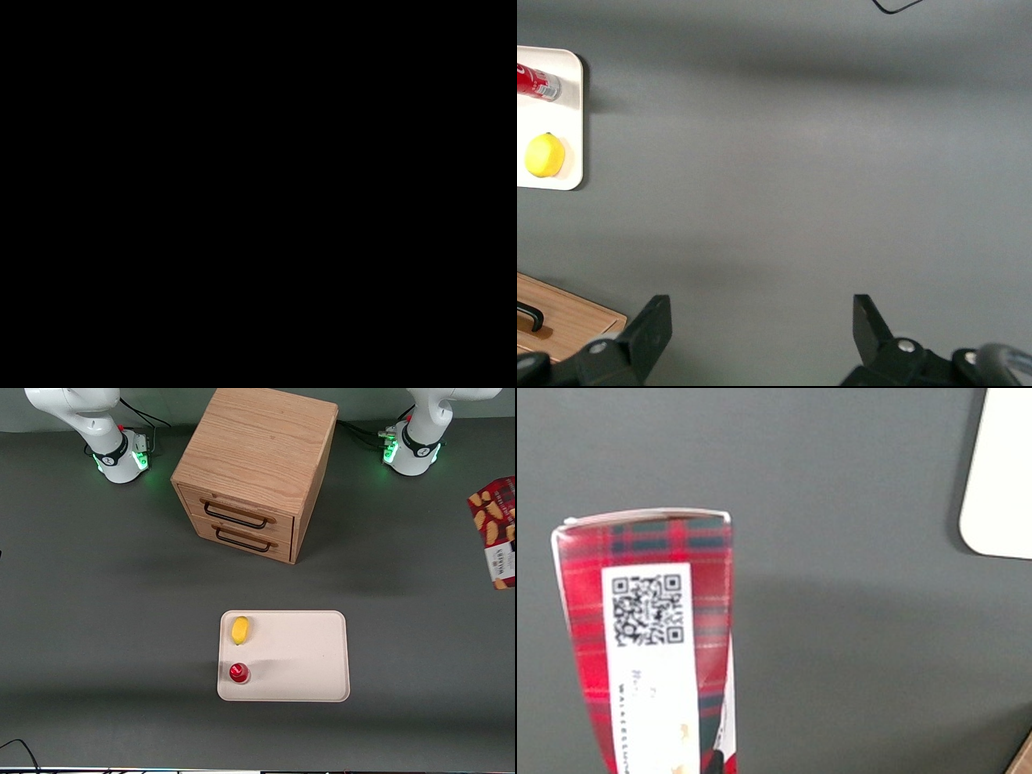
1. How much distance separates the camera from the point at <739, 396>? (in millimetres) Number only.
517
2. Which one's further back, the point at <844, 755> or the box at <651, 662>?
point at <844, 755>
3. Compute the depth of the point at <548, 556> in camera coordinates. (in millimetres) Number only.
525
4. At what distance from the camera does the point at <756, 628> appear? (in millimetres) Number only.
574
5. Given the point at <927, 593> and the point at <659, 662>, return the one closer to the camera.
point at <659, 662>
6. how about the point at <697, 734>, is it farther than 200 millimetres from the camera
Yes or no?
no
